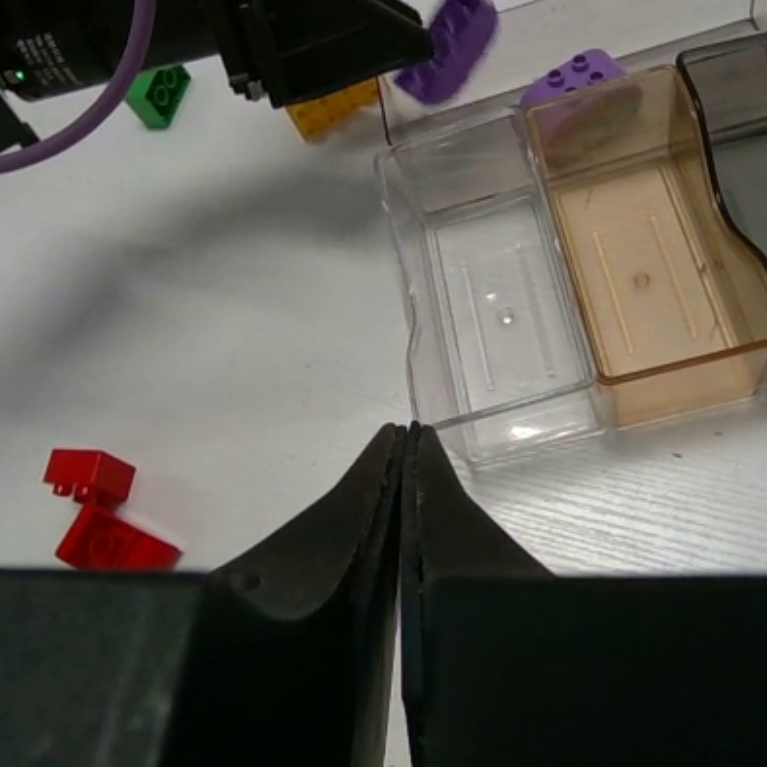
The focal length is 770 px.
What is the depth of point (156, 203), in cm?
51.2
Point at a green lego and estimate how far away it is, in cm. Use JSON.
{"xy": [156, 94], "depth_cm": 53.1}
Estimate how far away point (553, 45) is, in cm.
45.1
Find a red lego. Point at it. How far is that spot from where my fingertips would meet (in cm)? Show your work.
Where the fingertips would meet: at (408, 445), depth: about 14.9 cm
Red lego: at (92, 475), depth: about 39.7 cm
Ahead = object depth - fingertip depth = 39.7 - 14.9 = 24.8 cm
Right of the fingertips: about -17.6 cm
Down from the fingertips: about 4.4 cm
Straight-line distance = sqrt(ahead^2 + right^2 + down^2) = sqrt(24.8^2 + (-17.6)^2 + 4.4^2) = 30.7 cm
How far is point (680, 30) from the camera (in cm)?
45.8
